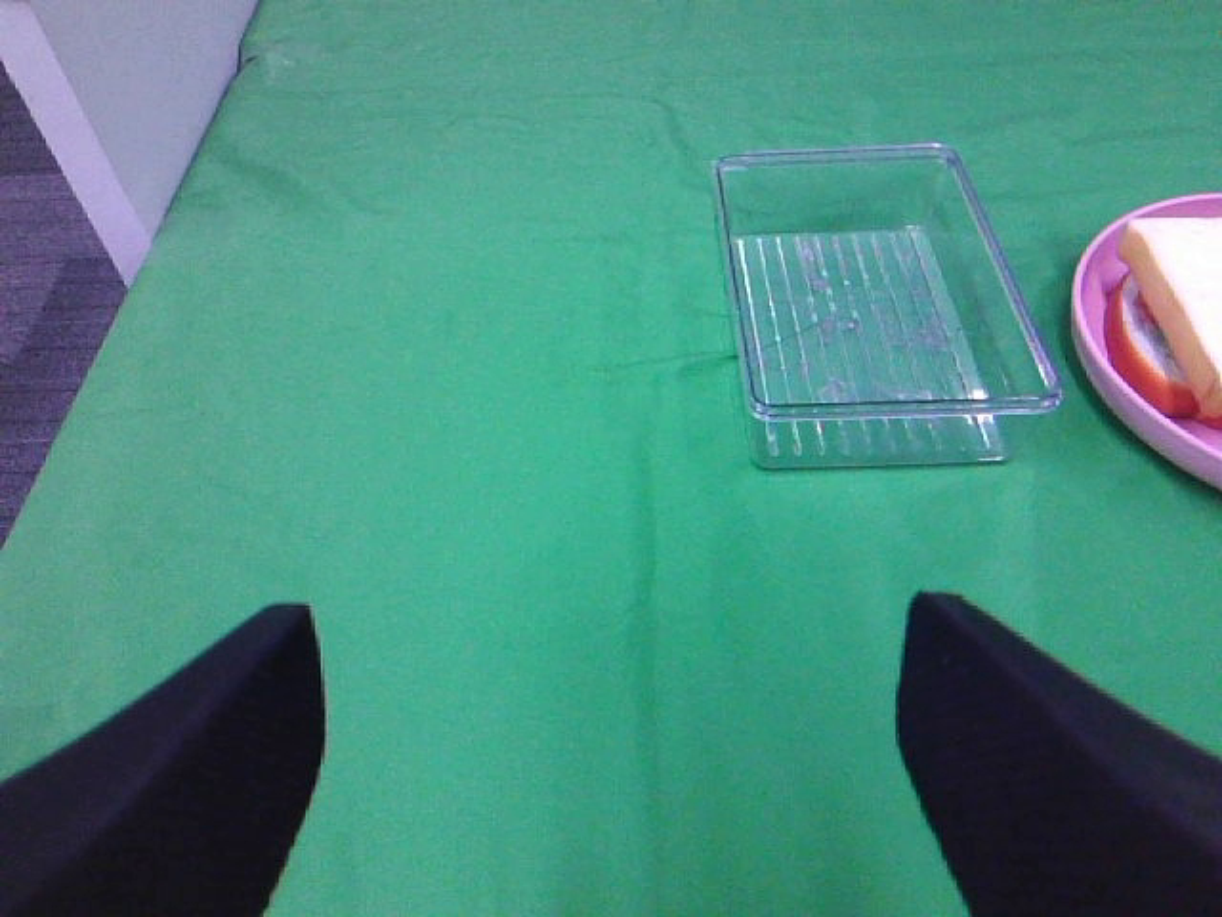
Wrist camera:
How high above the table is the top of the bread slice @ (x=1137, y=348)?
2.4 cm
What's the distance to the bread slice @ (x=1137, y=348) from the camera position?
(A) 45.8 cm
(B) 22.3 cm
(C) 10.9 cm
(A) 45.8 cm
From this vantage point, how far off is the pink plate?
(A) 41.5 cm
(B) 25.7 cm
(A) 41.5 cm
